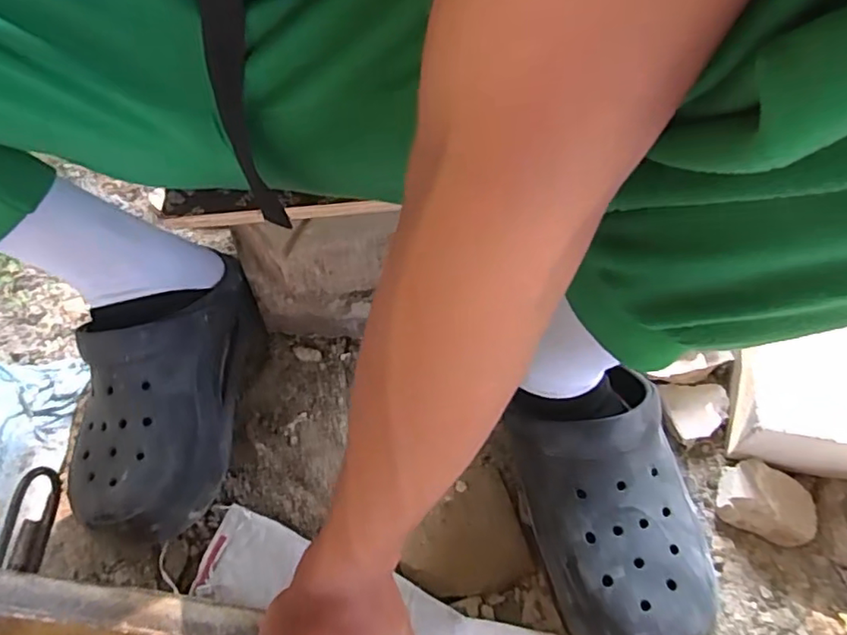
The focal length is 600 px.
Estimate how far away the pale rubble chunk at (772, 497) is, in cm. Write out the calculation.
Endpoints: (718, 481), (817, 523)
True span ≈ 8.4 cm
Span in pixels = √((817 − 718)² + (523 − 481)²) = 108 px
Depth = focal length × true span / span in pixels = 600 × 8.4 / 108 = 46.7 cm
